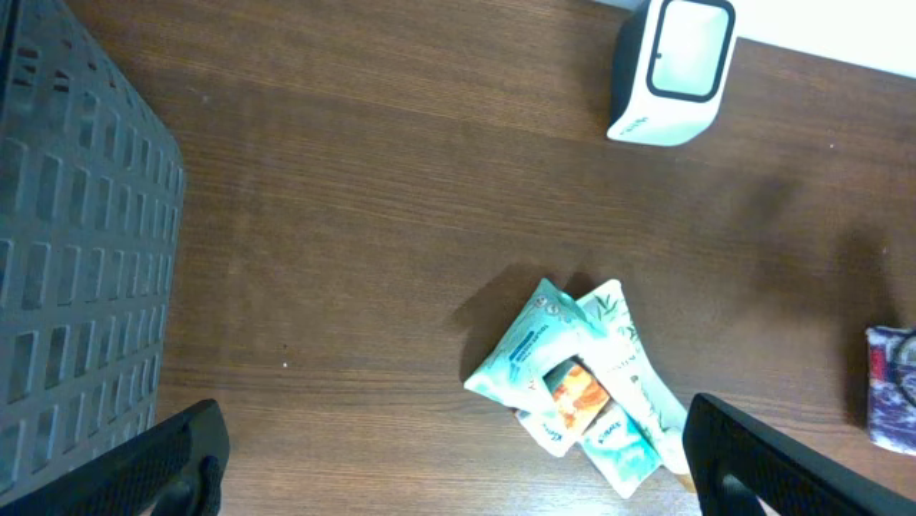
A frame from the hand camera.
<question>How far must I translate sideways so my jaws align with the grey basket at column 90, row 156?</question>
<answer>Left by 0.178 metres</answer>
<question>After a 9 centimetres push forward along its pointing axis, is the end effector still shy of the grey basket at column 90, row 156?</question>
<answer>Yes</answer>
